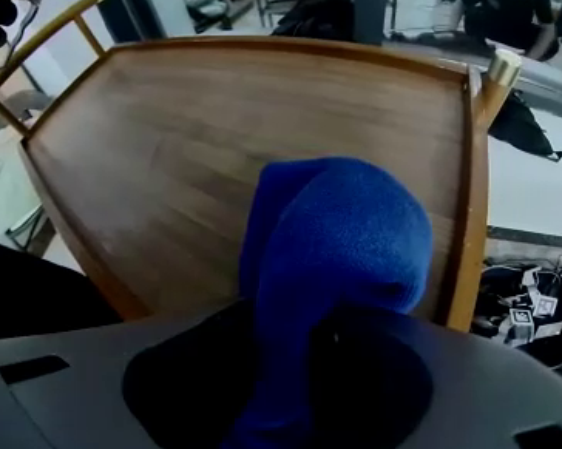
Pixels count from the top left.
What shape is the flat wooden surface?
Roughly rectangular
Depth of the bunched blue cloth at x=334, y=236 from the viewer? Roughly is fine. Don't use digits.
eighty-two millimetres
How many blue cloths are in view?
There is one blue cloth.
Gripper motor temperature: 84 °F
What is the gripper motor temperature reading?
84 °F
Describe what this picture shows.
A gripper is holding a bunched blue cloth over a brown wooden surface with a raised rim, with a cluttered room in the background.
